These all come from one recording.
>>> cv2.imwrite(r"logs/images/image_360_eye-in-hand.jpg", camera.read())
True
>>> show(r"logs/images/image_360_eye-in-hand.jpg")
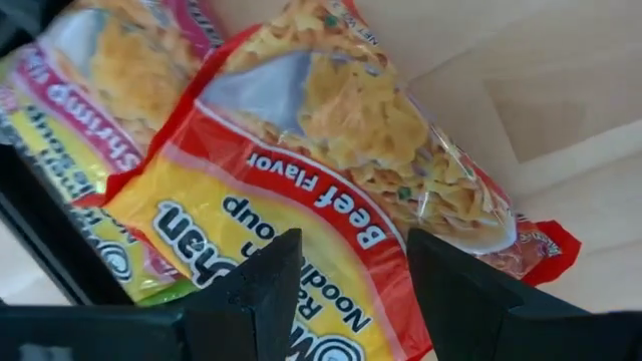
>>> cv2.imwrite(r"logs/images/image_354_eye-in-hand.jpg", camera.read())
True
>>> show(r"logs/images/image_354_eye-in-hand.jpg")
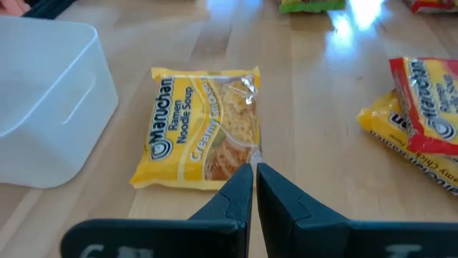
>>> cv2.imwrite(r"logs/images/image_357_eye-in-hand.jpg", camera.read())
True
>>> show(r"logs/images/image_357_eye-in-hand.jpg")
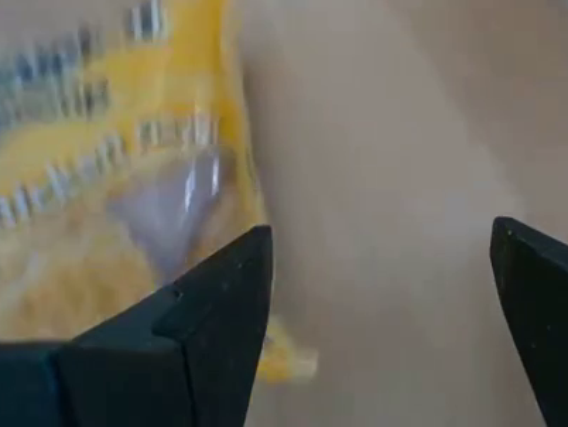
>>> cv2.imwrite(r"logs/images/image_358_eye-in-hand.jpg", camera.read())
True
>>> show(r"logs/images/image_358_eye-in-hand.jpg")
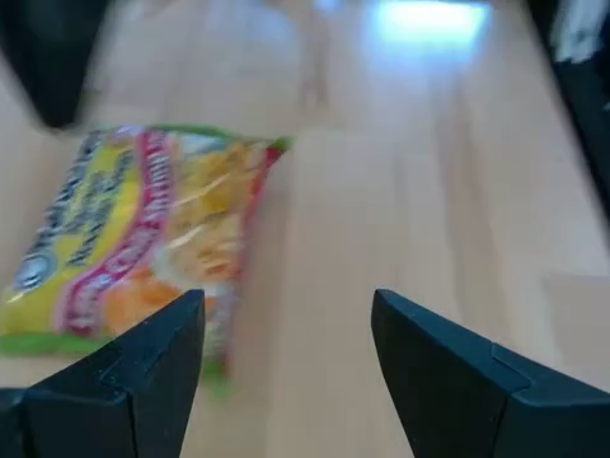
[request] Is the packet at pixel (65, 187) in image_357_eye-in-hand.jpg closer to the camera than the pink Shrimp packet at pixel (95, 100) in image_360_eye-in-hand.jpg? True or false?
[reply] false
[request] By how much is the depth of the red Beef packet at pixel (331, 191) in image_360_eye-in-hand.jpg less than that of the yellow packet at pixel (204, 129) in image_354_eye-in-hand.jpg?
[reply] 10.4cm
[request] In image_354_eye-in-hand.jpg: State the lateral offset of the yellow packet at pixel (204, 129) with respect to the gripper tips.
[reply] 3.5cm left
